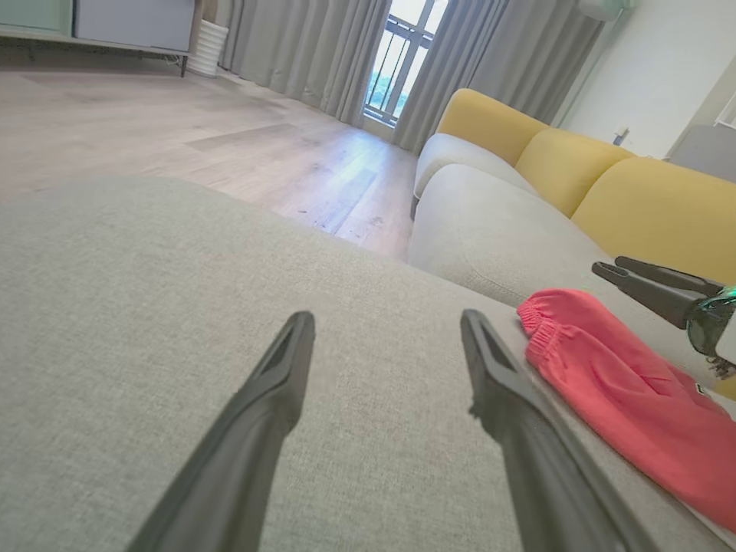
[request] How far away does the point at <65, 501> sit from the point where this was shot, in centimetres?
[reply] about 13.7 centimetres
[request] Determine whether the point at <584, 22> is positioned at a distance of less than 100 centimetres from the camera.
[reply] no
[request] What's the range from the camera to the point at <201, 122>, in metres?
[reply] about 1.885 metres
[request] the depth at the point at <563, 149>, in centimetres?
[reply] about 191.5 centimetres
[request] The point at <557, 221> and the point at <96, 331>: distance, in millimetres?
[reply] about 1236 millimetres
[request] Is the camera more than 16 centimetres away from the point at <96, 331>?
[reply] yes
